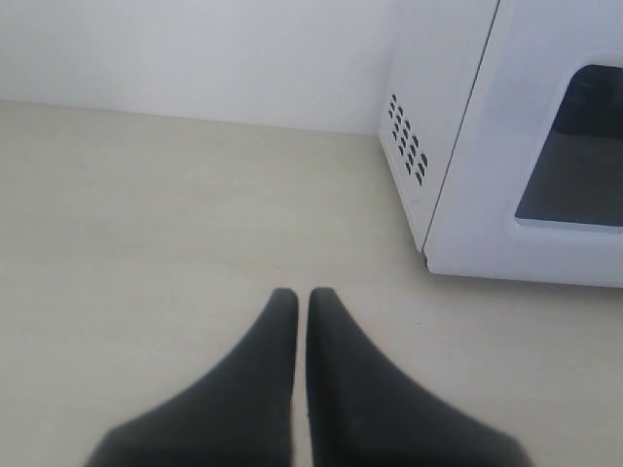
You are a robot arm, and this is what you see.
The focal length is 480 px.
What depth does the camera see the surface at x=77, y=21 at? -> I'd estimate 55.8 cm.
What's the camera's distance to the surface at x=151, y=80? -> The camera is 60.3 cm from the surface at x=151, y=80.
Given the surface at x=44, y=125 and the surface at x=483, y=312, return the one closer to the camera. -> the surface at x=483, y=312
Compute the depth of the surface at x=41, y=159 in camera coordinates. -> The depth is 52.8 cm.
